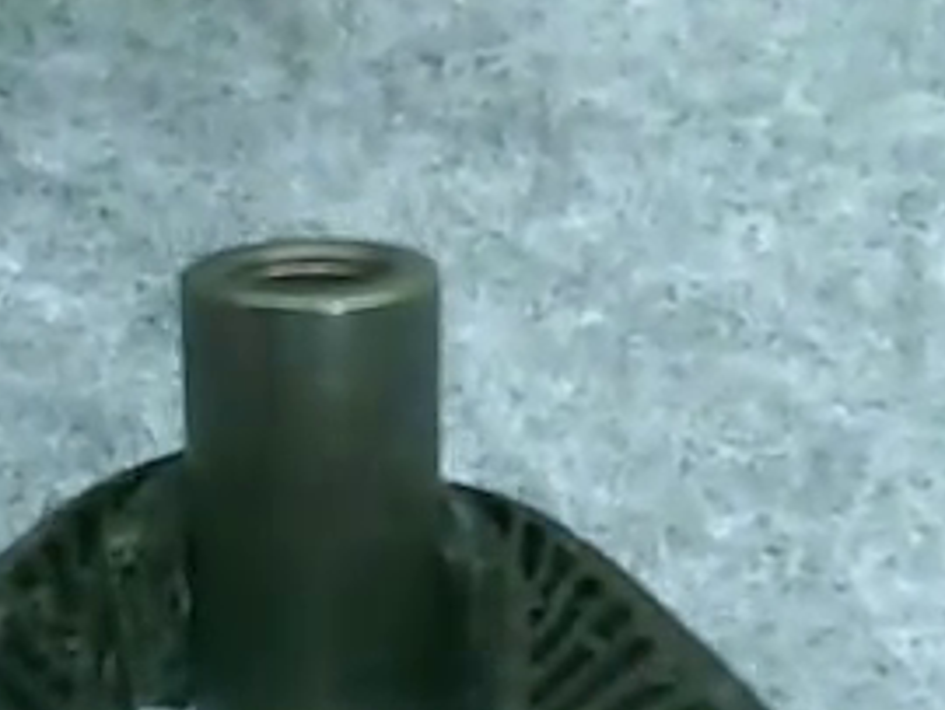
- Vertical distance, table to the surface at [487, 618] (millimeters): 49
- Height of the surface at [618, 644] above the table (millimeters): 56
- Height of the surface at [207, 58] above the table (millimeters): 0
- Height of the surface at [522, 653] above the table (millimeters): 56
